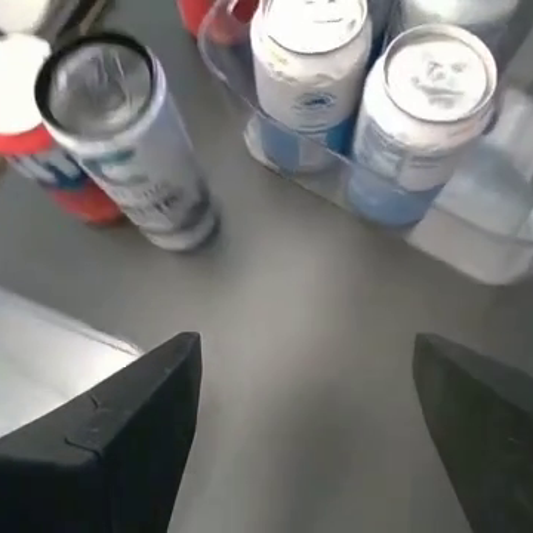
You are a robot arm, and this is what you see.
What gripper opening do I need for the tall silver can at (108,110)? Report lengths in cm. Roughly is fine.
5 cm
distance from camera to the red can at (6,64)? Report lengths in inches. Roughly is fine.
10 in
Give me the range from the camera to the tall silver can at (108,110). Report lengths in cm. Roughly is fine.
20 cm
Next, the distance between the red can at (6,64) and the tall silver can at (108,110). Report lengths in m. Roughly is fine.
0.09 m
